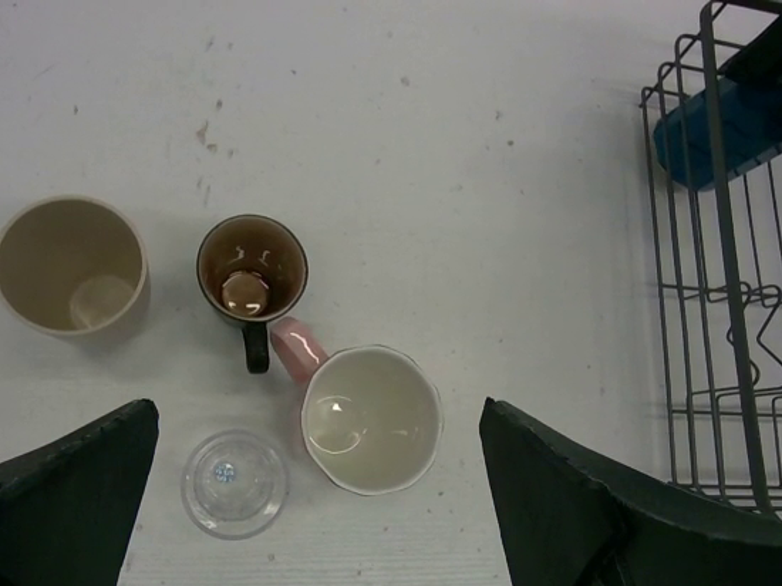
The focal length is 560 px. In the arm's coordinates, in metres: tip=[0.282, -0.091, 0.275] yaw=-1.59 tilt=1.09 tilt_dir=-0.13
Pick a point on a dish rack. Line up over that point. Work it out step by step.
Dish rack: pixel (725, 248)
Going straight down, the gripper lands at: (250, 462)
Offset right in the picture ≈ 0.331 m
Offset up in the picture ≈ 0.153 m
Picture right, in the arm's axes = (cos(yaw), sin(yaw)) = (cos(-1.59), sin(-1.59)) = (-0.019, -1.000)
Picture up, in the arm's axes = (-sin(yaw), cos(yaw)) = (1.000, -0.019)
Move = offset right × picture right + offset up × picture up = 0.331 × (-0.019, -1.000) + 0.153 × (1.000, -0.019) = (0.147, -0.334) m
Target = tip + move = (0.282, -0.091) + (0.147, -0.334) = (0.429, -0.425) m
Length of the move = √(0.147² + (-0.334)²) = 0.365 m
Already lined up (within 0.02 m)? 0.365 ≥ 0.02, so no
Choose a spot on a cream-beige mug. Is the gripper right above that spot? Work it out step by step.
Cream-beige mug: pixel (68, 259)
Going straight down, the gripper lands at: (250, 462)
Offset right in the picture ≈ -0.124 m
Offset up in the picture ≈ 0.124 m
Picture right, in the arm's axes = (cos(yaw), sin(yaw)) = (cos(-1.59), sin(-1.59)) = (-0.019, -1.000)
Picture up, in the arm's axes = (-sin(yaw), cos(yaw)) = (1.000, -0.019)
Move = offset right × picture right + offset up × picture up = -0.124 × (-0.019, -1.000) + 0.124 × (1.000, -0.019) = (0.126, 0.122) m
Target = tip + move = (0.282, -0.091) + (0.126, 0.122) = (0.408, 0.031) m
Length of the move = √(0.126² + 0.122²) = 0.175 m
Lined up (within 0.02 m)? 0.175 ≥ 0.02, so no
